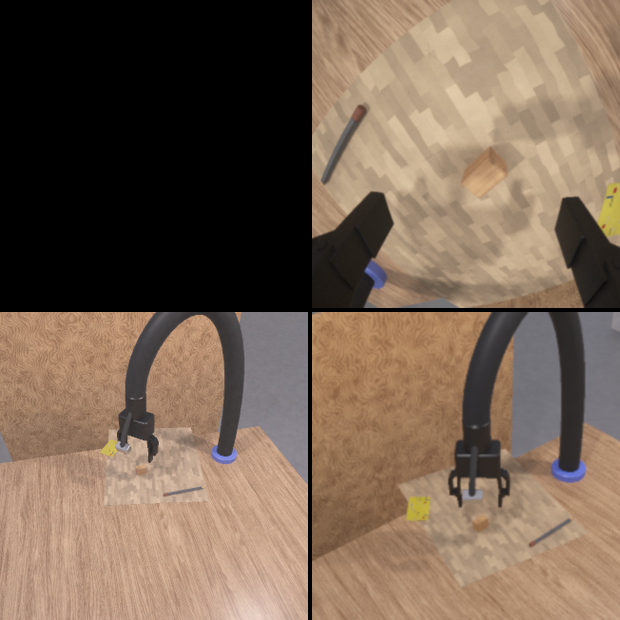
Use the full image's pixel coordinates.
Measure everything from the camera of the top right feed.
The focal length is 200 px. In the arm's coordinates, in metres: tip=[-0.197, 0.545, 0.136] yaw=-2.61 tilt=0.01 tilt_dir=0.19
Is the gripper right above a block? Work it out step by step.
Block: at (484, 173)
Going straight down, the gripper lands at: (482, 144)
Error right in the image: about 0.003 m
Error up in the image: about -0.013 m
Image right, in the arm's axes = (cos(yaw), sin(yaw)) = (cos(-2.61), sin(-2.61)) = (-0.862, -0.507)
Image up, in the arm's axes = (-sin(yaw), cos(yaw)) = (0.507, -0.862)
Move = error right * image right + error up * image up = 0.003 * (-0.862, -0.507) + (-0.013) * (0.507, -0.862) = (-0.009, 0.010) m
Goal = tip + move = (-0.197, 0.545) + (-0.009, 0.010) = (-0.206, 0.555) m
Distance to move = sqrt((-0.009)^2 + 0.010^2) = 0.013 m
Lined up (within 0.02 m)? 0.013 < 0.02, so yes
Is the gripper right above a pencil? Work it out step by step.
Pencil: at (343, 141)
Going straight down, the gripper lands at: (482, 144)
Error right in the image: about -0.143 m
Error up in the image: about 0.007 m
Image right, in the arm's axes = (cos(yaw), sin(yaw)) = (cos(-2.61), sin(-2.61)) = (-0.862, -0.507)
Image up, in the arm's axes = (-sin(yaw), cos(yaw)) = (0.507, -0.862)
Move = error right * image right + error up * image up = -0.143 * (-0.862, -0.507) + 0.007 * (0.507, -0.862) = (0.127, 0.066) m
Goal = tip + move = (-0.197, 0.545) + (0.127, 0.066) = (-0.070, 0.611) m
Distance to move = sqrt(0.127^2 + 0.066^2) = 0.143 m
Lined up (within 0.02 m)? 0.143 >= 0.02, so no
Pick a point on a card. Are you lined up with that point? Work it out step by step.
Card: at (619, 206)
Going straight down, the gripper lands at: (482, 144)
Error right in the image: about 0.159 m
Error up in the image: about -0.074 m
Image right, in the arm's axes = (cos(yaw), sin(yaw)) = (cos(-2.61), sin(-2.61)) = (-0.862, -0.507)
Image up, in the arm's axes = (-sin(yaw), cos(yaw)) = (0.507, -0.862)
Move = error right * image right + error up * image up = 0.159 * (-0.862, -0.507) + (-0.074) * (0.507, -0.862) = (-0.175, -0.017) m
Goal = tip + move = (-0.197, 0.545) + (-0.175, -0.017) = (-0.372, 0.528) m
Distance to move = sqrt((-0.175)^2 + (-0.017)^2) = 0.176 m
Lined up (within 0.02 m)? 0.176 >= 0.02, so no
